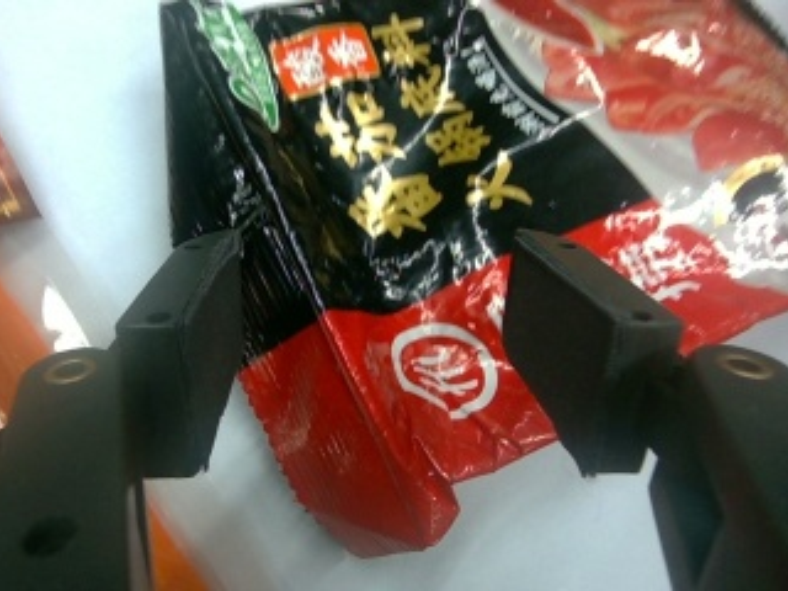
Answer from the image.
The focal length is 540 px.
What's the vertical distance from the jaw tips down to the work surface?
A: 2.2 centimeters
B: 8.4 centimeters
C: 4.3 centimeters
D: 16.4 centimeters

C

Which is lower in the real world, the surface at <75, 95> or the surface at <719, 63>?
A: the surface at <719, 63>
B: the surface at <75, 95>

B

